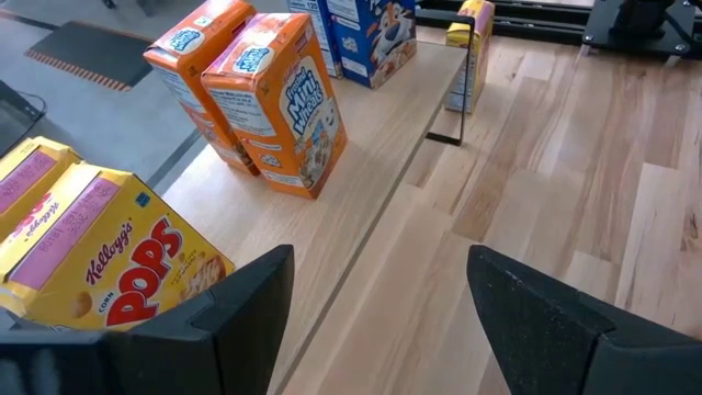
What camera-frame translation would place the yellow box near (100, 258) exactly where the orange box near (275, 100) is (left/right, up/down, forward/back)? Roughly is fine. -> Right: 79 mm, up: 91 mm and forward: 43 mm
Is the orange box near (275, 100) narrow enough for the robot's fingers, which open to 200 mm? True or false? -> True
